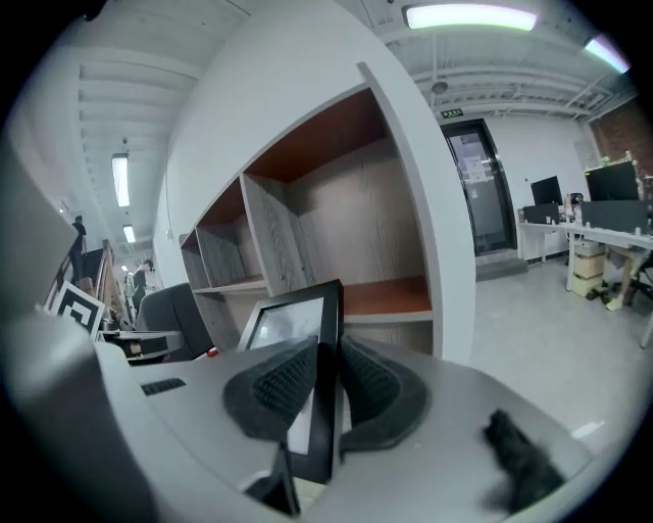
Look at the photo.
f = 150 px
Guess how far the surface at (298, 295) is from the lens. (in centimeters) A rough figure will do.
around 15 centimeters
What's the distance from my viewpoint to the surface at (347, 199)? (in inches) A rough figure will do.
around 12 inches
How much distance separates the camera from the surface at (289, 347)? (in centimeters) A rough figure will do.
around 9 centimeters
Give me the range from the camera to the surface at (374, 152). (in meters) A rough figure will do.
around 0.25 meters
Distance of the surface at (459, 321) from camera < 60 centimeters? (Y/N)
Y
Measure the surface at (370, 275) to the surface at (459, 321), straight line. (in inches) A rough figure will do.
around 8 inches
